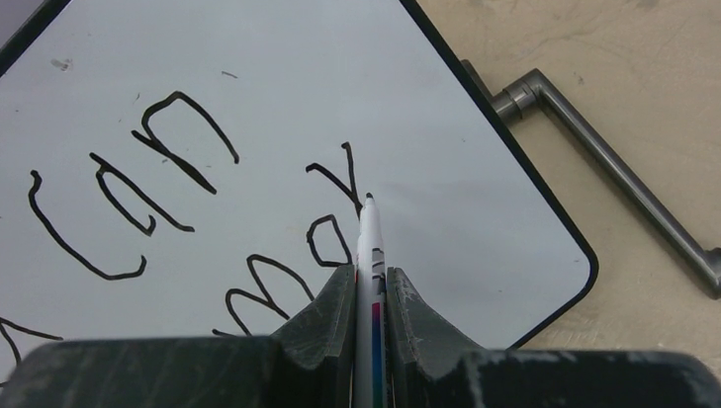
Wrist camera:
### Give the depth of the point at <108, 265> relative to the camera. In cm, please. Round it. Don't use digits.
twenty-one centimetres

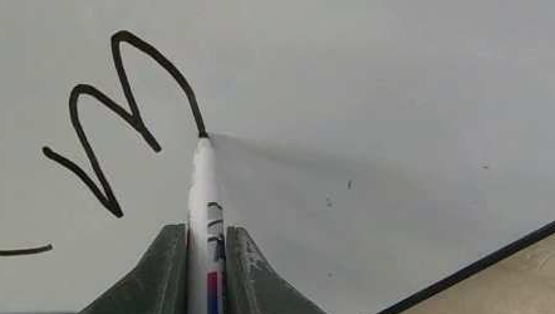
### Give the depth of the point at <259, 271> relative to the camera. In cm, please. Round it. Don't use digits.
eleven centimetres

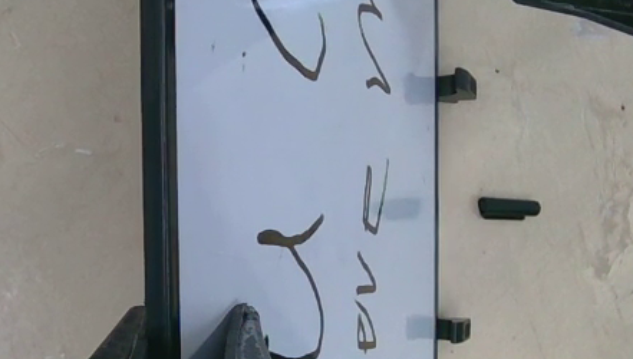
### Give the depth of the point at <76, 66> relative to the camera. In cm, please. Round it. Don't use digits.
thirty-four centimetres

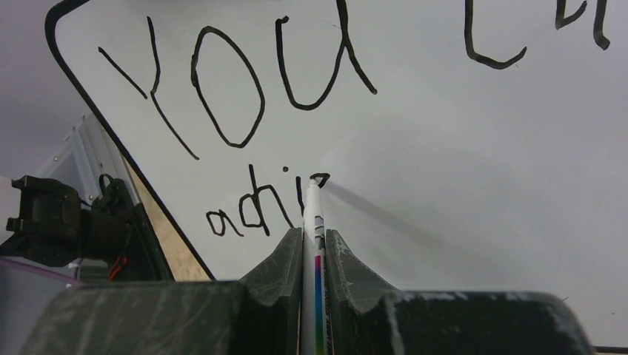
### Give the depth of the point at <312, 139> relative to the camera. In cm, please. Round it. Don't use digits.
eighteen centimetres

